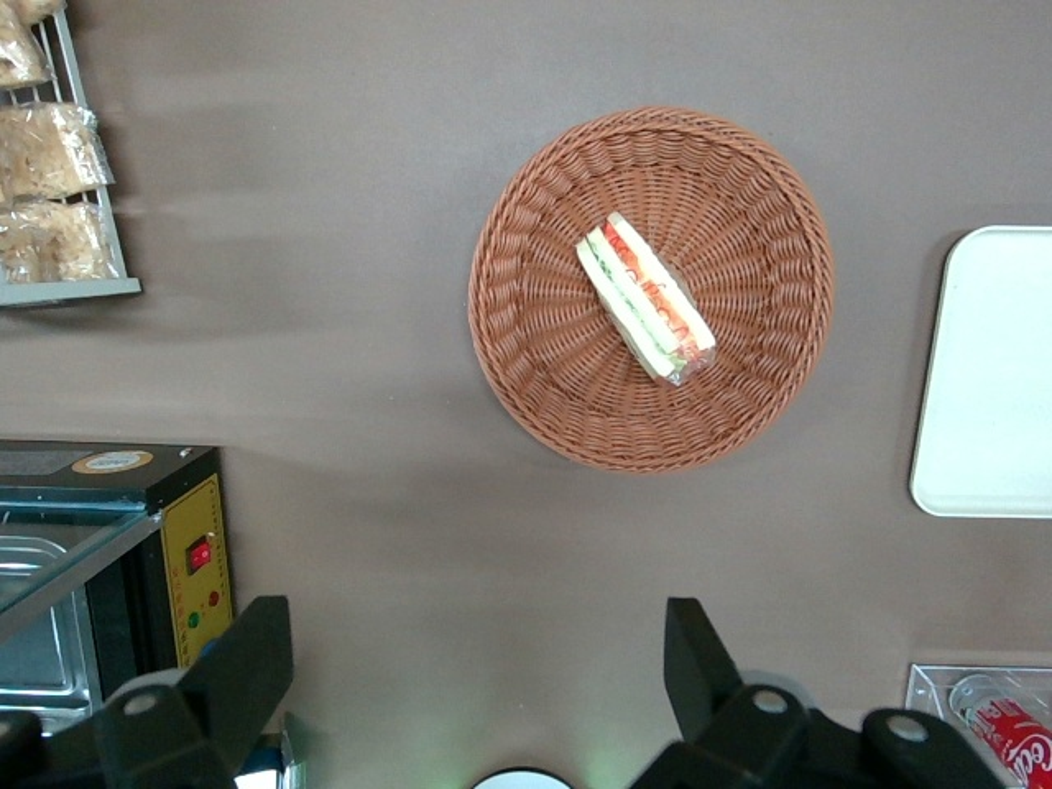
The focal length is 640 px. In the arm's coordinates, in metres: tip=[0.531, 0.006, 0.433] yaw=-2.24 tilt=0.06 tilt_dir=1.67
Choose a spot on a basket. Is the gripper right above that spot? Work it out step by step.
Basket: pixel (543, 385)
Going straight down, the gripper lands at: (533, 365)
Offset right in the picture ≈ 0.008 m
Offset up in the picture ≈ -0.018 m
Picture right, in the arm's axes = (cos(yaw), sin(yaw)) = (cos(-2.24), sin(-2.24)) = (-0.620, -0.784)
Picture up, in the arm's axes = (-sin(yaw), cos(yaw)) = (0.784, -0.620)
Move = offset right * picture right + offset up * picture up = 0.008 * (-0.620, -0.784) + (-0.018) * (0.784, -0.620) = (-0.019, 0.005) m
New position = tip + move = (0.531, 0.006) + (-0.019, 0.005) = (0.512, 0.011) m
Distance to move = sqrt((-0.019)^2 + 0.005^2) = 0.01965 m
Lined up (within 0.02 m)? 0.01965 < 0.02, so yes
